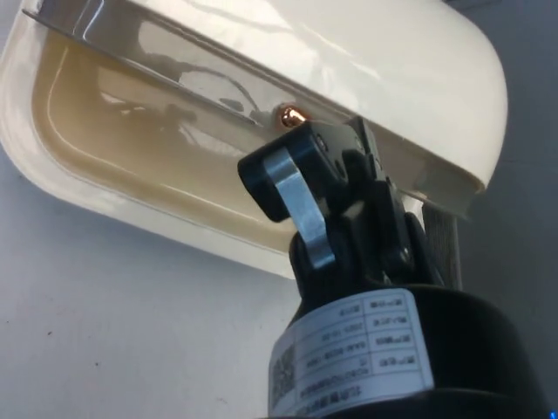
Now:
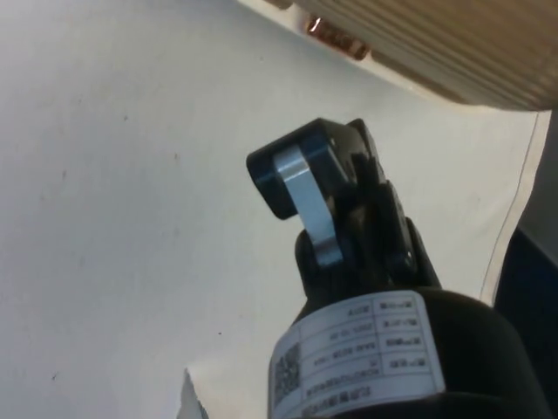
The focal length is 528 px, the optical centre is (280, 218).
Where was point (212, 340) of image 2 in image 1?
out of view
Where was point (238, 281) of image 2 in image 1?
out of view
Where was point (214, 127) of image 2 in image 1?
[132, 331]
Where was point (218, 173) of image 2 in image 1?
[139, 374]
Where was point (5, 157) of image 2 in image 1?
out of view
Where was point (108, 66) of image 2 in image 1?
[33, 289]
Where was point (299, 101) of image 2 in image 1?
[208, 299]
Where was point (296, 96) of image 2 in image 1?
[204, 295]
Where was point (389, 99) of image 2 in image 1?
[287, 288]
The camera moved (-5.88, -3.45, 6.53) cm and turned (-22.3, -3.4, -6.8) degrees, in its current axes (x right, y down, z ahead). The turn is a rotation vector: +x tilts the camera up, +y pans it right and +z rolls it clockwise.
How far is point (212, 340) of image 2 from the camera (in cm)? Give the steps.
Match in image 1: out of view, so can't triangulate
Depth ≈ 66.2 cm
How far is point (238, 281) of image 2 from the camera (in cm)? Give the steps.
Match in image 1: out of view, so can't triangulate
Depth ≈ 61.8 cm
